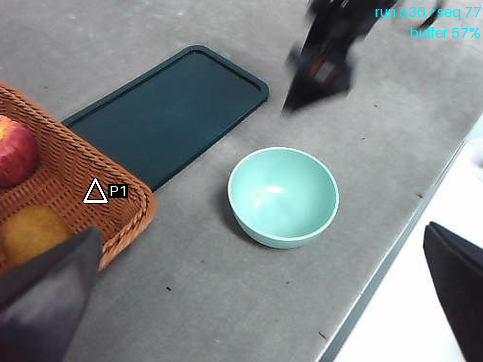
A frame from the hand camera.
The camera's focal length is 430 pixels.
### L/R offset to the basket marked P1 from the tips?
Approximately 7 inches left.

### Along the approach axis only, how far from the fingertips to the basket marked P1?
About 13 inches.

